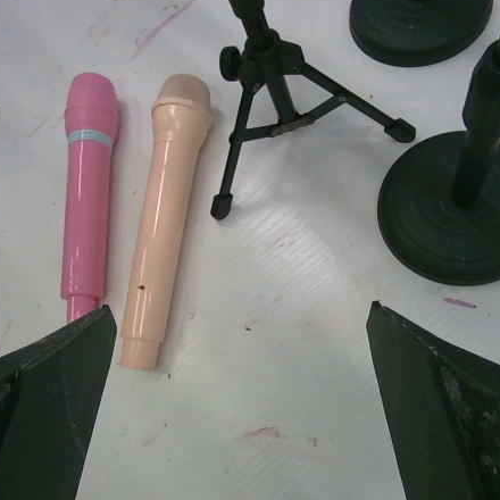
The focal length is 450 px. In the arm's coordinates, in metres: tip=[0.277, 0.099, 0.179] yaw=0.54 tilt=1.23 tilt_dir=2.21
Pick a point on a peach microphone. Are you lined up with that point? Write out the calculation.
Peach microphone: at (181, 108)
Where the gripper would land, going straight down: (313, 368)
Error right in the picture: about -0.086 m
Error up in the picture: about 0.194 m
Picture right, in the arm's axes = (cos(yaw), sin(yaw)) = (cos(0.54), sin(0.54)) = (0.858, 0.514)
Picture up, in the arm's axes = (-sin(yaw), cos(yaw)) = (-0.514, 0.858)
Move = error right * picture right + error up * picture up = -0.086 * (0.858, 0.514) + 0.194 * (-0.514, 0.858) = (-0.174, 0.122) m
Target = tip + move = (0.277, 0.099) + (-0.174, 0.122) = (0.103, 0.221) m
Length of the move = sqrt((-0.174)^2 + 0.122^2) = 0.213 m
Lined up (within 0.02 m)? 0.213 >= 0.02, so no
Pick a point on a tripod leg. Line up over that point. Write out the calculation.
Tripod leg: at (224, 199)
Where the gripper would land, going straight down: (313, 368)
Error right in the picture: about -0.058 m
Error up in the picture: about 0.125 m
Picture right, in the arm's axes = (cos(yaw), sin(yaw)) = (cos(0.54), sin(0.54)) = (0.858, 0.514)
Picture up, in the arm's axes = (-sin(yaw), cos(yaw)) = (-0.514, 0.858)
Move = error right * picture right + error up * picture up = -0.058 * (0.858, 0.514) + 0.125 * (-0.514, 0.858) = (-0.114, 0.077) m
Target = tip + move = (0.277, 0.099) + (-0.114, 0.077) = (0.163, 0.176) m
Length of the move = sqrt((-0.114)^2 + 0.077^2) = 0.138 m
Lined up to begin with (within 0.02 m)? 0.138 >= 0.02, so no
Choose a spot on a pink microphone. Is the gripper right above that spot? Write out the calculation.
Pink microphone: at (92, 110)
Where the gripper would land, going straight down: (313, 368)
Error right in the picture: about -0.172 m
Error up in the picture: about 0.215 m
Picture right, in the arm's axes = (cos(yaw), sin(yaw)) = (cos(0.54), sin(0.54)) = (0.858, 0.514)
Picture up, in the arm's axes = (-sin(yaw), cos(yaw)) = (-0.514, 0.858)
Move = error right * picture right + error up * picture up = -0.172 * (0.858, 0.514) + 0.215 * (-0.514, 0.858) = (-0.258, 0.096) m
Target = tip + move = (0.277, 0.099) + (-0.258, 0.096) = (0.019, 0.195) m
Length of the move = sqrt((-0.258)^2 + 0.096^2) = 0.275 m
Lined up (within 0.02 m)? 0.275 >= 0.02, so no
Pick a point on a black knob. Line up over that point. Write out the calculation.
Black knob: at (228, 56)
Where the gripper would land, going straight down: (313, 368)
Error right in the picture: about -0.029 m
Error up in the picture: about 0.179 m
Picture right, in the arm's axes = (cos(yaw), sin(yaw)) = (cos(0.54), sin(0.54)) = (0.858, 0.514)
Picture up, in the arm's axes = (-sin(yaw), cos(yaw)) = (-0.514, 0.858)
Move = error right * picture right + error up * picture up = -0.029 * (0.858, 0.514) + 0.179 * (-0.514, 0.858) = (-0.117, 0.139) m
Target = tip + move = (0.277, 0.099) + (-0.117, 0.139) = (0.160, 0.238) m
Length of the move = sqrt((-0.117)^2 + 0.139^2) = 0.182 m
Lined up to begin with (within 0.02 m)? 0.182 >= 0.02, so no
